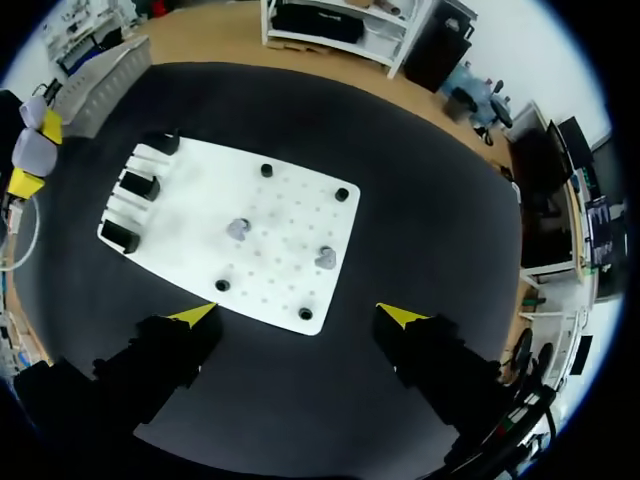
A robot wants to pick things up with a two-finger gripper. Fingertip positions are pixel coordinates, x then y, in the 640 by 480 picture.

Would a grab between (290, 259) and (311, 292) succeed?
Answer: No

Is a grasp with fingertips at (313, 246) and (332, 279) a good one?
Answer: Yes

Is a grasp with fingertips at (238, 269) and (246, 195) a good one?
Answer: Yes

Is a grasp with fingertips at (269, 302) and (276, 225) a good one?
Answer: No

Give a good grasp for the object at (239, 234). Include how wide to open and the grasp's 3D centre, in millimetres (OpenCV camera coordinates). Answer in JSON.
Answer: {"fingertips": [[221, 230], [260, 231]], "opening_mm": 37, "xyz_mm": [-61, -2, 191]}

